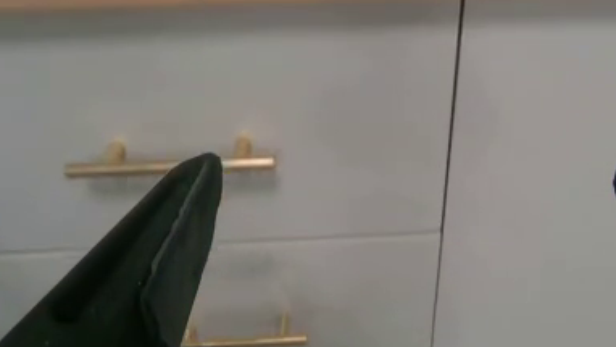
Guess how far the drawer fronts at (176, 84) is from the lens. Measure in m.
0.366
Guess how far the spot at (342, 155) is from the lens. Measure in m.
0.407
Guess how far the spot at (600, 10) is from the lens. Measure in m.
0.314
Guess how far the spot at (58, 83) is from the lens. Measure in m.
0.368
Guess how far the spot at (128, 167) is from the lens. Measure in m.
0.390
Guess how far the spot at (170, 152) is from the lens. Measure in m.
0.408
